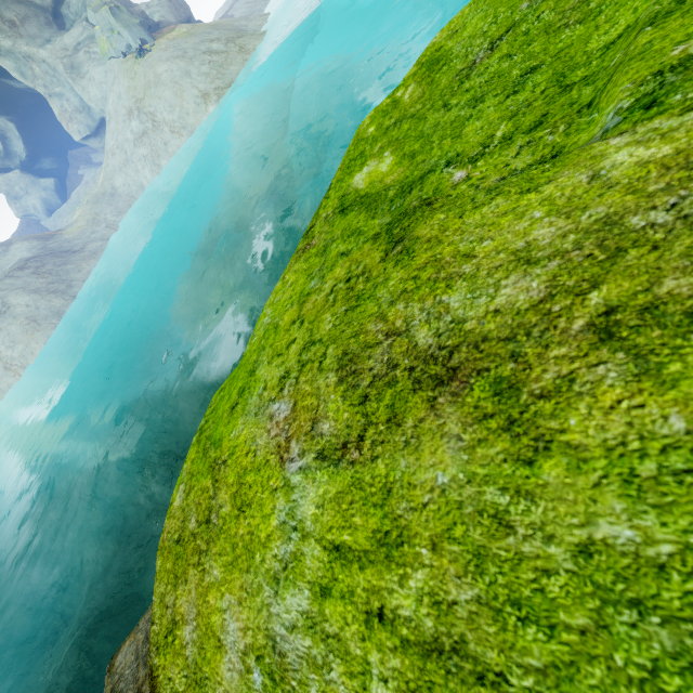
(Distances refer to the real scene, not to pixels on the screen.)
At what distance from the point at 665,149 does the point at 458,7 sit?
44.5 feet

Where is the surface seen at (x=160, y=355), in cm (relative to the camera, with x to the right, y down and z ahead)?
(-1275, 63, 2380)

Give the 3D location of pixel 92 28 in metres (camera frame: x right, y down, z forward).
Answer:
(-26.63, -33.33, 36.34)

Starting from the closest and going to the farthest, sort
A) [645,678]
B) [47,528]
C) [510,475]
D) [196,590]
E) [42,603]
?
1. [645,678]
2. [510,475]
3. [196,590]
4. [42,603]
5. [47,528]

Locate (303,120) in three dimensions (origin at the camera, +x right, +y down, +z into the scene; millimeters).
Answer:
(-2677, -14131, 21688)

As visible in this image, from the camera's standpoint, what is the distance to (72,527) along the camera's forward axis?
71.1ft

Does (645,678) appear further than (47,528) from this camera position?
No

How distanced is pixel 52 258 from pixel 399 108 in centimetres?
3832

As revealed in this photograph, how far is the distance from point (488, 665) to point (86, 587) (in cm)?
2783

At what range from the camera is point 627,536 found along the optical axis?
1.63 feet

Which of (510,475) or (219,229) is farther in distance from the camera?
(219,229)

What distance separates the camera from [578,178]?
2.68ft

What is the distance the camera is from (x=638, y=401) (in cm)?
54

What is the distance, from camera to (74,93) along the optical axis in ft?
132

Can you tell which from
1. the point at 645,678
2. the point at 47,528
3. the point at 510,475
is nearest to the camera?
the point at 645,678

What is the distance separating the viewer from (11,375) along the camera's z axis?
2531 cm

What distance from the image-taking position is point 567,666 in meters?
0.50

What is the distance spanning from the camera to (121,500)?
20.9 m

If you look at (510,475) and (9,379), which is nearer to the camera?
(510,475)

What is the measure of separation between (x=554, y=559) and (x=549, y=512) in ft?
0.22

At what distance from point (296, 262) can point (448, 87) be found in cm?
110

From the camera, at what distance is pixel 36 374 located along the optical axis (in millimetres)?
24938

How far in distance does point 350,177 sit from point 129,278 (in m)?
29.7
